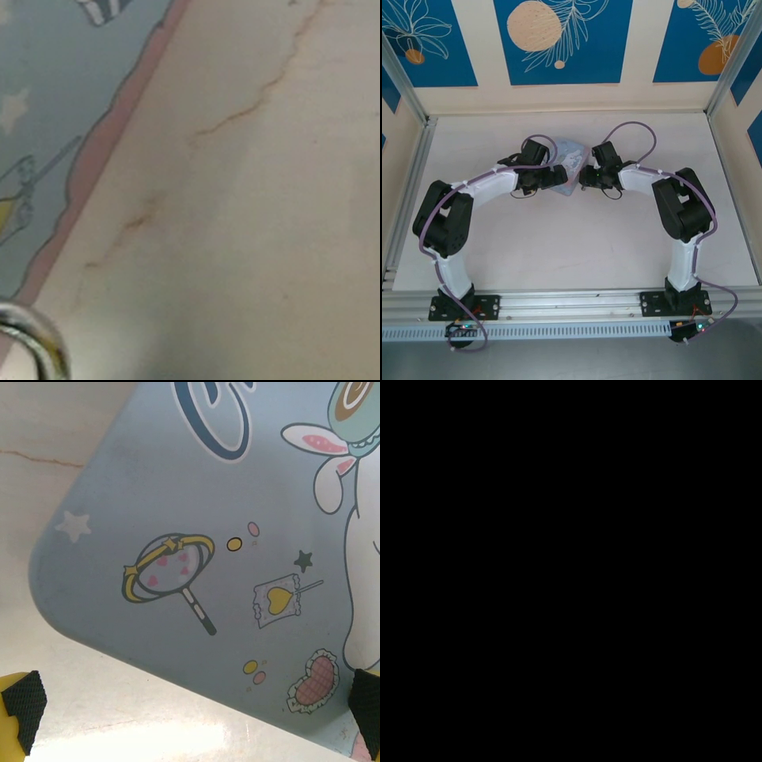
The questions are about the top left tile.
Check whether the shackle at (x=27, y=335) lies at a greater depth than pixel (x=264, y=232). No.
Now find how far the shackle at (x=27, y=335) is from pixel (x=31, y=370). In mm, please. 41 mm.
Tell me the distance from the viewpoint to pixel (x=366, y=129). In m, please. 0.103 m.
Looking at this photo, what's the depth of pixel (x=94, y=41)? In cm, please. 9.0 cm.
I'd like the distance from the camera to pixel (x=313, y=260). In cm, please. 10.5 cm.
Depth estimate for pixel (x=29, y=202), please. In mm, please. 96 mm.
